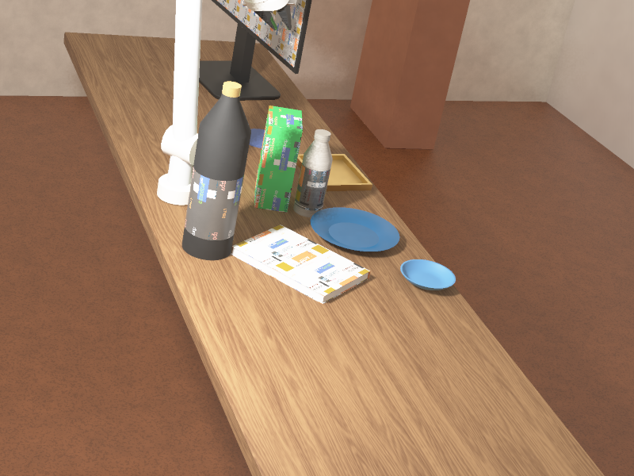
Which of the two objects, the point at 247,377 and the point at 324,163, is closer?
the point at 247,377

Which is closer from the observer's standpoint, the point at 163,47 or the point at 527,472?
the point at 527,472

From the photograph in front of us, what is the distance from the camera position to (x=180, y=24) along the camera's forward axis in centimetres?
212.0

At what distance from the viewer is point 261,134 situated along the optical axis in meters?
2.663

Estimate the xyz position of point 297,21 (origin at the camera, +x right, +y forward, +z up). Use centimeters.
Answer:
(-4.1, 260.3, 45.6)

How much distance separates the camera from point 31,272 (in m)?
3.642

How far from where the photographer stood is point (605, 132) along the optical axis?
541.6cm

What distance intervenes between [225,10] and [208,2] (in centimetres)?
201.8

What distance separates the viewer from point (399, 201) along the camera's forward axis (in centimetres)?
453.4

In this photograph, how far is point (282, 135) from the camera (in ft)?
7.505

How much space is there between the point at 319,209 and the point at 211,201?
0.329m

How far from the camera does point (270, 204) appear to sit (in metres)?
2.354

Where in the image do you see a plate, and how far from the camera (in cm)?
(355, 229), 234.4 cm

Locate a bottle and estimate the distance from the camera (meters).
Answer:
(217,178), 2.073 meters

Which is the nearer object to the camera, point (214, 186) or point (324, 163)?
point (214, 186)

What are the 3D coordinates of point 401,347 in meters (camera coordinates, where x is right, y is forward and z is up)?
(0.138, 2.011, -0.178)

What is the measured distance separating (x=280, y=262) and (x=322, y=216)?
0.223 metres

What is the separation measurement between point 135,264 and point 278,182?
5.082 ft

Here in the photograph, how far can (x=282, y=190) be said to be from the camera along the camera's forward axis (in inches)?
92.14
